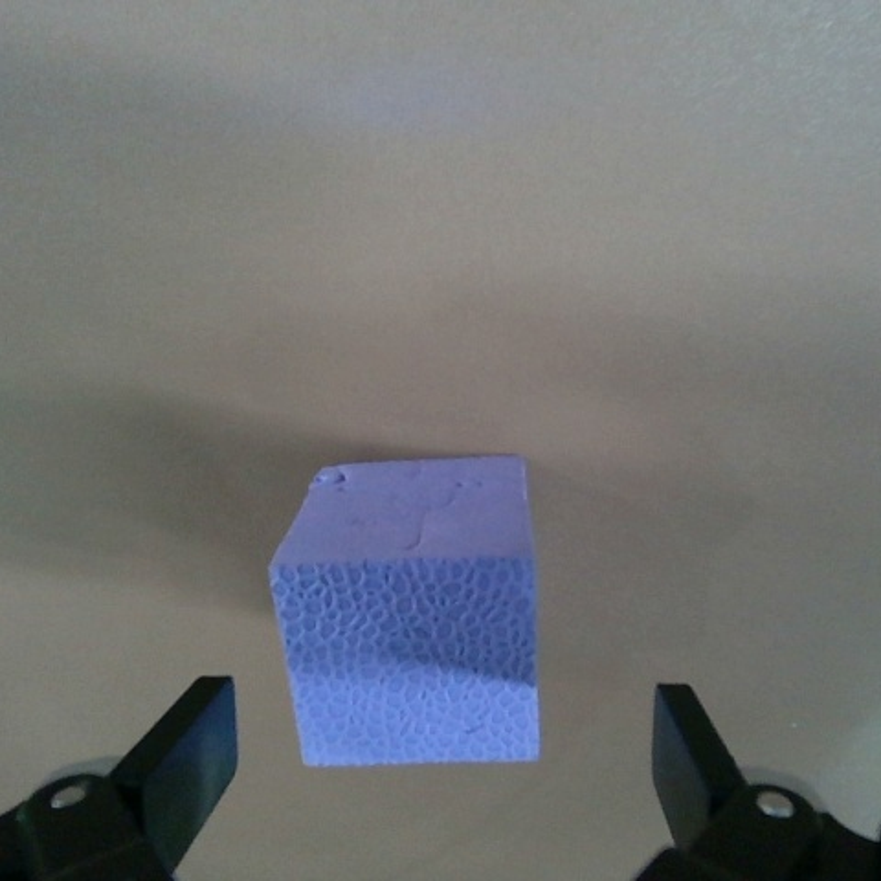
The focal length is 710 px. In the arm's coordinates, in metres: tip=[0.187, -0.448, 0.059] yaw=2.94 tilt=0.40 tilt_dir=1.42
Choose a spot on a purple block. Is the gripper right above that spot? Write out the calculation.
Purple block: at (415, 617)
Where the gripper would land: (445, 717)
Offset right in the image ≈ -0.004 m
Offset up in the image ≈ 0.031 m
Image right, in the arm's axes = (cos(yaw), sin(yaw)) = (cos(2.94), sin(2.94)) = (-0.980, 0.200)
Image up, in the arm's axes = (-sin(yaw), cos(yaw)) = (-0.200, -0.980)
Move = offset right × image right + offset up × image up = -0.004 × (-0.980, 0.200) + 0.031 × (-0.200, -0.980) = (-0.002, -0.031) m
Target = tip + move = (0.187, -0.448) + (-0.002, -0.031) = (0.185, -0.479) m
Distance to move = √((-0.002)² + (-0.031)²) = 0.031 m
Lined up (within 0.02 m)? 0.031 ≥ 0.02, so no
